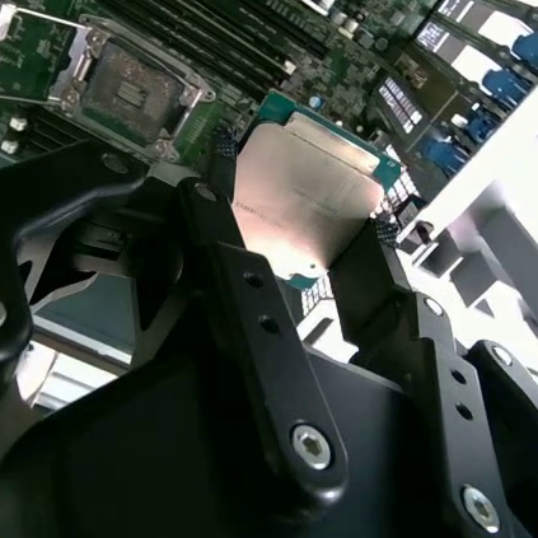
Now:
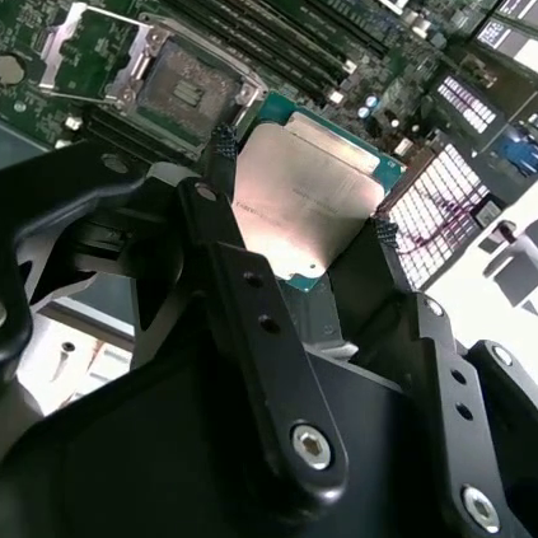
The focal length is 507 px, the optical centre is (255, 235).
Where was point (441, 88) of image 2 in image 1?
[382, 89]
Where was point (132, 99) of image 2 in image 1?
[77, 101]
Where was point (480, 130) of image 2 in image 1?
[407, 130]
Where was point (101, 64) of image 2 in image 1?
[44, 65]
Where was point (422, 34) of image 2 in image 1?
[349, 36]
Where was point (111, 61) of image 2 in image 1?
[54, 63]
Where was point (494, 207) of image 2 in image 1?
[413, 208]
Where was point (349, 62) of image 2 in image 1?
[287, 63]
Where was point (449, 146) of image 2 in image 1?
[389, 147]
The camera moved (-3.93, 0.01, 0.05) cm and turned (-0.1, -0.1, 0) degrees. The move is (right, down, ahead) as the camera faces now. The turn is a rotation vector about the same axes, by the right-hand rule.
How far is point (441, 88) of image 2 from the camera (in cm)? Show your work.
Same point in image 1: (382, 89)
Lens distortion: small
With the camera's turn undone = (382, 89) rotated by (0.1, 0.1, 0) degrees = (383, 88)
Shift in x = 383 - 441 = -58 px
Pixels from centre = 383 - 255 = 128 px
Depth = (focal length * move right - pixels from centre * move ahead) / shift = (507 * (-3.93) - 128 * 0.05) / (-58) = (-1992.51 - 6.4) / (-58) = -1998.91 / (-58) = 34.5 cm
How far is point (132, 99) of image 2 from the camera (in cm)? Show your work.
Same point in image 1: (77, 101)
Lens distortion: small
With the camera's turn undone = (77, 101) rotated by (0.1, 0.1, 0) degrees = (78, 100)
Shift in x = 78 - 132 = -54 px
Pixels from centre = 78 - 255 = -177 px
Depth = (focal length * move right - pixels from centre * move ahead) / shift = (507 * (-3.93) - (-177) * 0.05) / (-54) = (-1992.51 - (-8.85)) / (-54) = -1983.66 / (-54) = 36.7 cm
